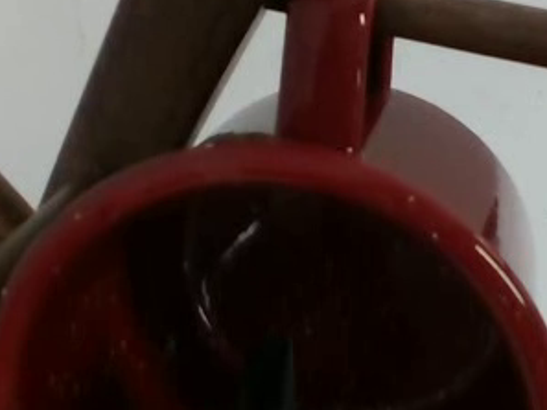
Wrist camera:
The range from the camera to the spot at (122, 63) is 9 inches.
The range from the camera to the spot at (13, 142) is 18 inches.
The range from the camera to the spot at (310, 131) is 7 inches.
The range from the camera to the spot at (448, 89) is 22 inches.
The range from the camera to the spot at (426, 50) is 22 inches.
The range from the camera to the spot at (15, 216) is 11 inches.
